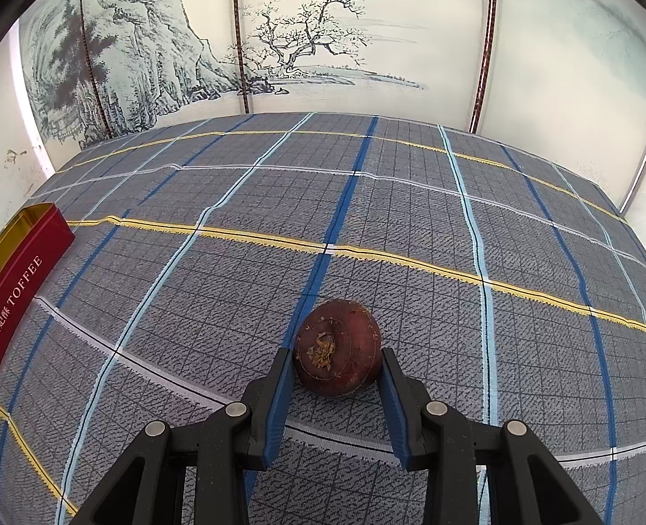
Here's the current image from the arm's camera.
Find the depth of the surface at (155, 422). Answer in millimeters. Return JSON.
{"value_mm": 61}
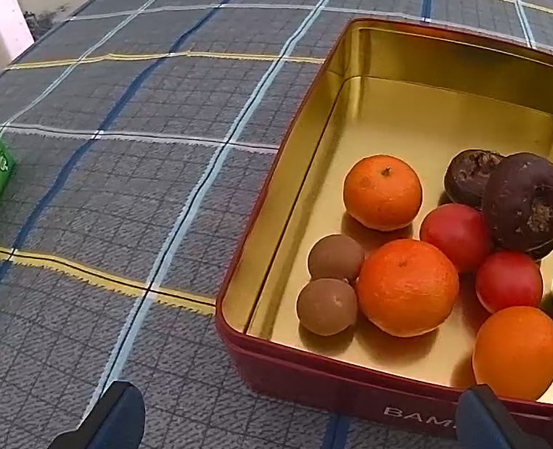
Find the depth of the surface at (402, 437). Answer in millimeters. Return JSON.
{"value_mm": 157}
